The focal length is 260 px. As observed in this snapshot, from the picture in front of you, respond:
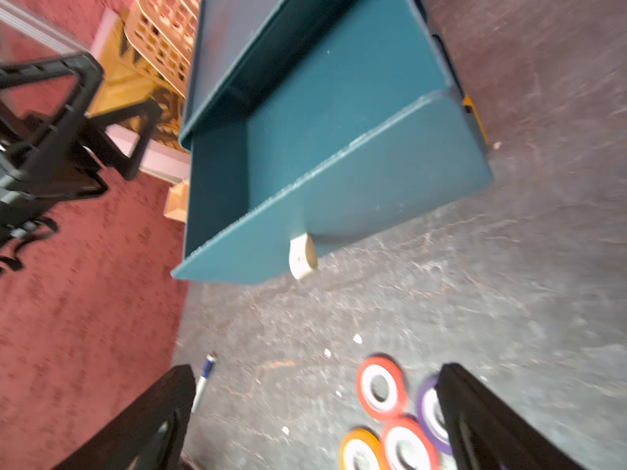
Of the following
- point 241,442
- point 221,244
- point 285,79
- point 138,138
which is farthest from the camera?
point 241,442

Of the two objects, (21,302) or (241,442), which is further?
(21,302)

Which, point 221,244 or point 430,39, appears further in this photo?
point 221,244

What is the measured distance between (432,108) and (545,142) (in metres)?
0.239

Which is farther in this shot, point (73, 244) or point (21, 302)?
point (73, 244)

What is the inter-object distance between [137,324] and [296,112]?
2.130ft

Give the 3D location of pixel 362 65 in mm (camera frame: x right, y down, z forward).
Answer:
(34, -110, 183)

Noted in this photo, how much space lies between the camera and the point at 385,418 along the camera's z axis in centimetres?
26.5

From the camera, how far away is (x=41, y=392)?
50.8 centimetres

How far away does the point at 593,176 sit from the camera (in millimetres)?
209

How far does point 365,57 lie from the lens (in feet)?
0.600

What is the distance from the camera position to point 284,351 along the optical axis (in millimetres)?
389

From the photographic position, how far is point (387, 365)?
0.277m

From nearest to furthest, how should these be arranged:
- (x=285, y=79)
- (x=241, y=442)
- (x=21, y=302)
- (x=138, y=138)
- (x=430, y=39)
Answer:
1. (x=430, y=39)
2. (x=285, y=79)
3. (x=138, y=138)
4. (x=241, y=442)
5. (x=21, y=302)

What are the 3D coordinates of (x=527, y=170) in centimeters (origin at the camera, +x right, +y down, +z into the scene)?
(19.3, -5.4, 24.0)

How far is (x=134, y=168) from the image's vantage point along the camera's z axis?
27.0 centimetres

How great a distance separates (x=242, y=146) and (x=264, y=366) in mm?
309

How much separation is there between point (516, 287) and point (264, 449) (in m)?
0.365

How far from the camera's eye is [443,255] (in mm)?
271

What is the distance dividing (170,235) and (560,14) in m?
0.794

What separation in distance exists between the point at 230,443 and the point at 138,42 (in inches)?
26.49

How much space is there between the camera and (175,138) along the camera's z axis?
53.7 centimetres

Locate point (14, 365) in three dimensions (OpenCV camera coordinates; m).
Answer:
(-0.552, 0.225, 0.486)
